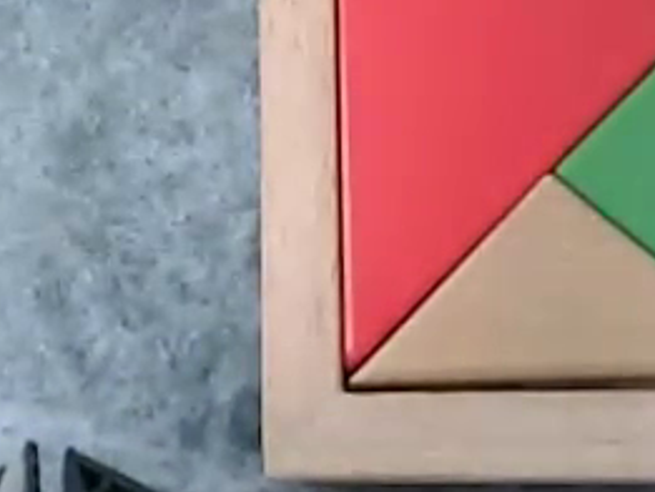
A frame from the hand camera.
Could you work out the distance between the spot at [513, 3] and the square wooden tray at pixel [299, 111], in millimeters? Approx. 29 mm
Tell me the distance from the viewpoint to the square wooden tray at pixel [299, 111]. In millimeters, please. Approx. 146 mm
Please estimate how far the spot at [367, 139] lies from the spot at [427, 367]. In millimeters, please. Approx. 29 mm
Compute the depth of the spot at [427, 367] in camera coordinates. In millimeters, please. Approx. 136 mm
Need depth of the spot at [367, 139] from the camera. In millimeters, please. Approx. 144 mm
